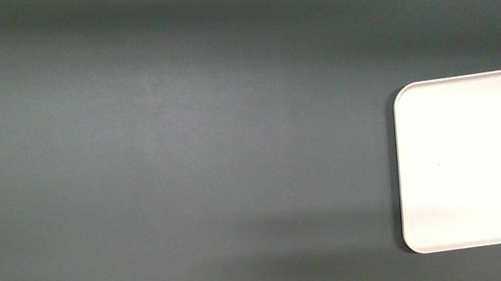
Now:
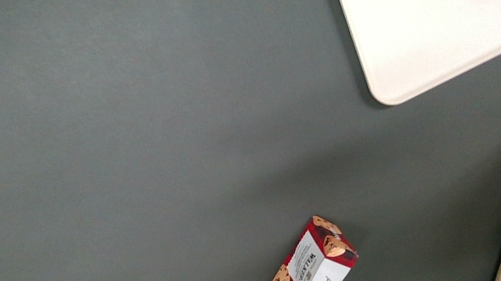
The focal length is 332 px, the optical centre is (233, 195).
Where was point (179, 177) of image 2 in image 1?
[233, 250]
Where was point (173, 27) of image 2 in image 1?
[273, 143]
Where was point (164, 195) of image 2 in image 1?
[216, 261]
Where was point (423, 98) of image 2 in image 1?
[441, 254]
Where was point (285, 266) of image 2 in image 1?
out of view
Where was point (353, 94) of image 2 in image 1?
[388, 234]
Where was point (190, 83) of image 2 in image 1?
[270, 184]
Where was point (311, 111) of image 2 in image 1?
[353, 235]
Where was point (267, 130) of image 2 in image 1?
[315, 238]
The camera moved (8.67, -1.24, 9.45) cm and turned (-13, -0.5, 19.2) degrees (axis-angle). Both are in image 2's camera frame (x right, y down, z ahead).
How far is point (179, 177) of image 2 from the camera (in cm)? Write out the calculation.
In image 1: (233, 250)
Lens distortion: small
With the camera's turn undone = (233, 250) rotated by (13, 0.5, -19.2) degrees = (241, 172)
Shift in x = 241 − 179 = 62 px
Pixels from centre = 241 − 233 = 8 px
Depth = (focal length × move right − pixels from centre × move ahead) / shift = (332 × 8.67 − 8 × 9.45) / 62 = (2878.44 − 75.6) / 62 = 2802.84 / 62 = 45.2 cm
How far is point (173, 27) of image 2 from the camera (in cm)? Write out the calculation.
In image 1: (273, 143)
Lens distortion: small
With the camera's turn undone = (273, 143) rotated by (13, 0.5, -19.2) degrees = (245, 51)
Shift in x = 245 − 173 = 72 px
Pixels from centre = 245 − 233 = 12 px
Depth = (focal length × move right − pixels from centre × move ahead) / shift = (332 × 8.67 − 12 × 9.45) / 72 = (2878.44 − 113.4) / 72 = 2765.04 / 72 = 38.4 cm
